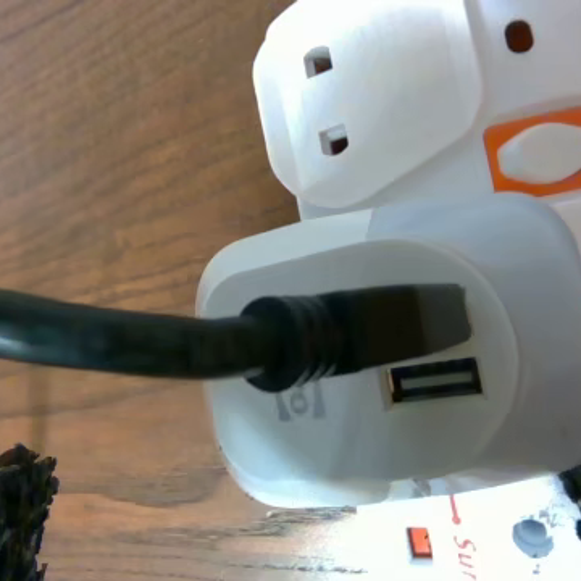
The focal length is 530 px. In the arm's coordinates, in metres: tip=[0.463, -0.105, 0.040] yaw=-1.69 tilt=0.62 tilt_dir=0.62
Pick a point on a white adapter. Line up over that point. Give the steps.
White adapter: at (478, 417)
Going straight down, the gripper lands at: (284, 480)
Offset right in the image ≈ 0.034 m
Offset up in the image ≈ 0.016 m
Image right, in the arm's axes = (cos(yaw), sin(yaw)) = (cos(-1.69), sin(-1.69)) = (-0.119, -0.993)
Image up, in the arm's axes = (-sin(yaw), cos(yaw)) = (0.993, -0.119)
Move = offset right * image right + offset up * image up = 0.034 * (-0.119, -0.993) + 0.016 * (0.993, -0.119) = (0.012, -0.036) m
Target = tip + move = (0.463, -0.105) + (0.012, -0.036) = (0.475, -0.141) m
Length of the move = sqrt(0.012^2 + (-0.036)^2) = 0.038 m
Lined up already (within 0.02 m)? 0.038 >= 0.02, so no
